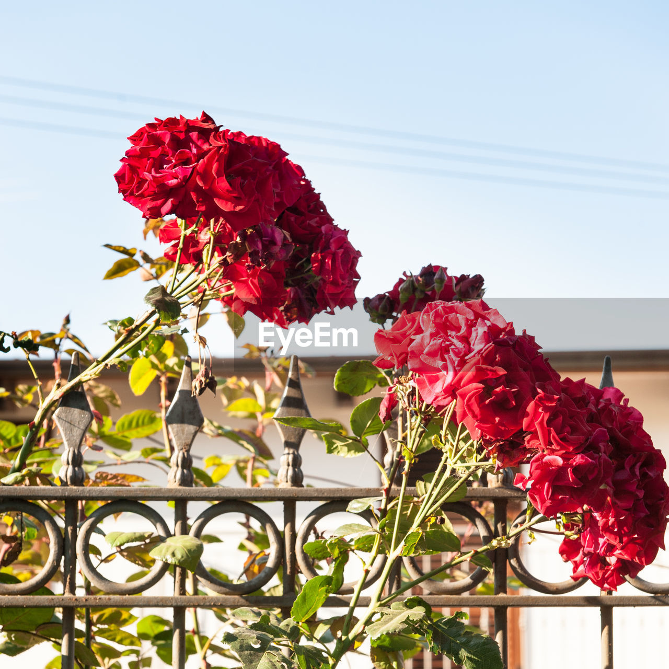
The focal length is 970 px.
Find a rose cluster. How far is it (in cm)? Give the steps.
Pixel: (241, 217)
Edge pixels: (135, 133), (352, 305)
Span in pixels = sqrt((352 - 135)^2 + (305 - 133)^2) = 277 px
Physical span ≈ 26.6 cm
Distance = focal length * physical span / span in pixels = 970 * 26.6 / 277 = 93.1 cm
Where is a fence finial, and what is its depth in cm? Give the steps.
Pixel: (73, 427)
Edge pixels: (71, 485), (75, 351)
Span in pixels = sqrt((75 - 71)^2 + (485 - 351)^2) = 134 px
Physical span ≈ 14.5 cm
Distance = focal length * physical span / span in pixels = 970 * 14.5 / 134 = 105.0 cm
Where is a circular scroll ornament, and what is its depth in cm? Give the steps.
Pixel: (86, 544)
Edge pixels: (116, 594), (124, 500)
Span in pixels = sqrt((124 - 116)^2 + (594 - 500)^2) = 94 px
Physical span ≈ 9.9 cm
Distance = focal length * physical span / span in pixels = 970 * 9.9 / 94 = 102.2 cm
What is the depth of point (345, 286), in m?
0.985
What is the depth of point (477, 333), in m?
0.826
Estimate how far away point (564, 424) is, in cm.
82.1
